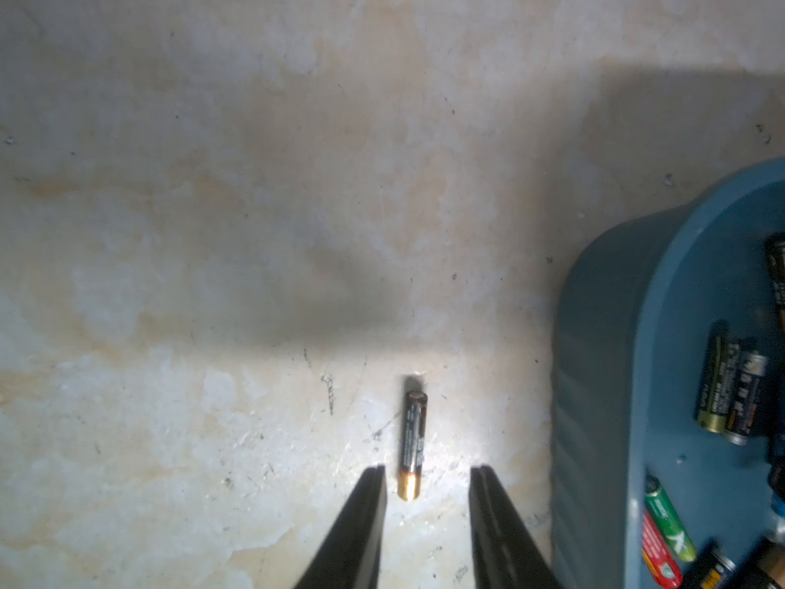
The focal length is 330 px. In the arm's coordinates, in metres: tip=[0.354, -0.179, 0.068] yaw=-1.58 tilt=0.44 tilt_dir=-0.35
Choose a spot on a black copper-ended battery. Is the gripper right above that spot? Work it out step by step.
Black copper-ended battery: pixel (416, 399)
Going straight down, the gripper lands at: (420, 416)
Error right in the picture ≈ -0.002 m
Error up in the picture ≈ 0.007 m
Picture right, in the arm's axes = (cos(yaw), sin(yaw)) = (cos(-1.58), sin(-1.58)) = (-0.009, -1.000)
Picture up, in the arm's axes = (-sin(yaw), cos(yaw)) = (1.000, -0.009)
Move = error right × picture right + error up × picture up = -0.002 × (-0.009, -1.000) + 0.007 × (1.000, -0.009) = (0.007, 0.002) m
New position = tip + move = (0.354, -0.179) + (0.007, 0.002) = (0.361, -0.177) m
Distance to move = √(0.007² + 0.002²) = 0.007 m
Lined up (within 0.02 m)? 0.007 < 0.02, so yes
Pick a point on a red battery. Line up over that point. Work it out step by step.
Red battery: pixel (659, 559)
Going straight down, the gripper lands at: (420, 416)
Error right in the picture ≈ 0.108 m
Error up in the picture ≈ -0.066 m
Picture right, in the arm's axes = (cos(yaw), sin(yaw)) = (cos(-1.58), sin(-1.58)) = (-0.009, -1.000)
Picture up, in the arm's axes = (-sin(yaw), cos(yaw)) = (1.000, -0.009)
Move = error right × picture right + error up × picture up = 0.108 × (-0.009, -1.000) + (-0.066) × (1.000, -0.009) = (-0.067, -0.107) m
New position = tip + move = (0.354, -0.179) + (-0.067, -0.107) = (0.287, -0.286) m
Distance to move = √((-0.067)² + (-0.107)²) = 0.126 m
Lined up before moving (within 0.02 m)? 0.126 ≥ 0.02, so no
